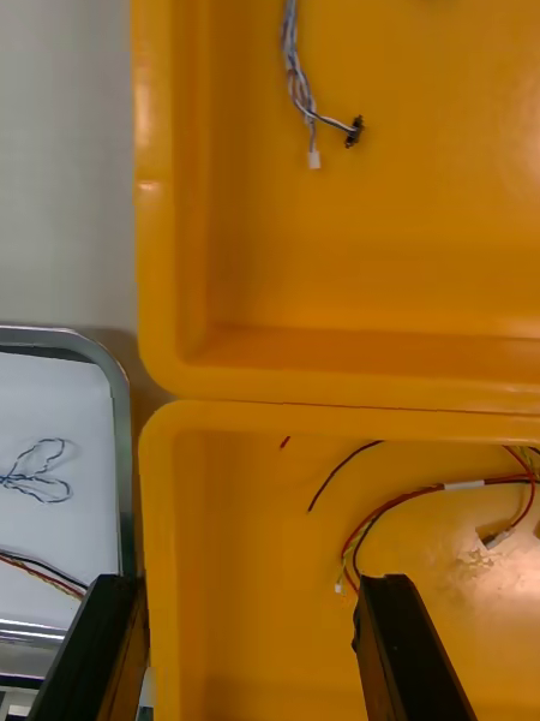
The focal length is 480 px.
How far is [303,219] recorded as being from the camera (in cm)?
25.3

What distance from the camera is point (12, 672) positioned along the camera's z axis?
12.50 inches

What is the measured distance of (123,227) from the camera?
0.260 meters

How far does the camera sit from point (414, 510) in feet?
0.979

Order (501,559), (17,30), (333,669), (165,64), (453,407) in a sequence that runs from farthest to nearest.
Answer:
(333,669), (501,559), (17,30), (453,407), (165,64)

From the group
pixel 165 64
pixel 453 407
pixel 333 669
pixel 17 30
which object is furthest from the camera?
pixel 333 669

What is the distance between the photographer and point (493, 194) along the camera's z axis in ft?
0.804

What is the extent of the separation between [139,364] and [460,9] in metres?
0.243

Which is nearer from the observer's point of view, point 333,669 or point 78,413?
point 78,413

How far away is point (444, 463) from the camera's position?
288 mm

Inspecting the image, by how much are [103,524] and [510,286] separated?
0.943ft

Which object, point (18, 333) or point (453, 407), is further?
point (18, 333)

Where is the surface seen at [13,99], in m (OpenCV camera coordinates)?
(-0.135, -0.137, 0.242)

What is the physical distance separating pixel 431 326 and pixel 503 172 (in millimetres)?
85

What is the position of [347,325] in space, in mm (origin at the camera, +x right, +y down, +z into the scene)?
(43, -20, 268)

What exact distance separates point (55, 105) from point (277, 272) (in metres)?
0.146

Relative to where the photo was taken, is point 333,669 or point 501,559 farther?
point 333,669

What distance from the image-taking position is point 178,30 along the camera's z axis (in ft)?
0.586

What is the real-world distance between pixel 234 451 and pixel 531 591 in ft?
0.707

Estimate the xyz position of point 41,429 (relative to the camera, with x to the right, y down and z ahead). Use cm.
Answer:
(-14.3, 4.3, 29.1)

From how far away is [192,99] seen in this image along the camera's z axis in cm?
21.9

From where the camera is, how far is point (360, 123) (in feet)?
0.757
